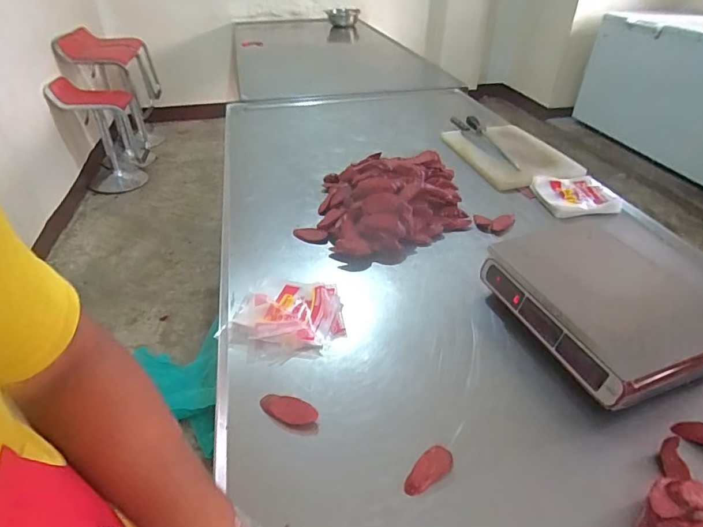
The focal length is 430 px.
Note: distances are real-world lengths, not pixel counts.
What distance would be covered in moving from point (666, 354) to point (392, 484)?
1.486 feet

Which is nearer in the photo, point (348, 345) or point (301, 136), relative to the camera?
point (348, 345)

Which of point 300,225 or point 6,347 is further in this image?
point 300,225

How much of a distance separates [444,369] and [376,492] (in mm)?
249

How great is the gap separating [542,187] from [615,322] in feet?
1.864

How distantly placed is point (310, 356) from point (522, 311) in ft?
1.314

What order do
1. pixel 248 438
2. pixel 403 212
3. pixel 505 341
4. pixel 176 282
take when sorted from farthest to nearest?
pixel 176 282 → pixel 403 212 → pixel 505 341 → pixel 248 438

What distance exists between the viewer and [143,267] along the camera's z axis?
7.334 feet

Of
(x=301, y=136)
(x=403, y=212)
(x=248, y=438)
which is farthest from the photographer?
(x=301, y=136)

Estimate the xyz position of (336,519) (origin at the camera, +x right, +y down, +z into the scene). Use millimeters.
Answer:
(-20, 331, 554)

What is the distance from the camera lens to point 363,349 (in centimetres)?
79.0

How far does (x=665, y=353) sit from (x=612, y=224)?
0.553 metres

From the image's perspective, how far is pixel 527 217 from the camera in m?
1.206

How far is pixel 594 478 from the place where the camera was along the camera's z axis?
60.2 centimetres

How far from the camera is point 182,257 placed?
231.8cm

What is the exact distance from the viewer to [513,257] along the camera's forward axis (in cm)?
88.2

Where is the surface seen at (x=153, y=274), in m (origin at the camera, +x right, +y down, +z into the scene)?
(-1.017, 0.058, 2.203)

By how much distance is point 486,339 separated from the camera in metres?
0.800

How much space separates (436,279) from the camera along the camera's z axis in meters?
0.954

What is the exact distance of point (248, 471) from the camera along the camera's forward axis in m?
0.606

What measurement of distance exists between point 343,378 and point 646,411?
47.6 cm

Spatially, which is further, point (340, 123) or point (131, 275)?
point (131, 275)

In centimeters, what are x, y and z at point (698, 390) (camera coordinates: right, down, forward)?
(55.4, 20.2, 68.5)
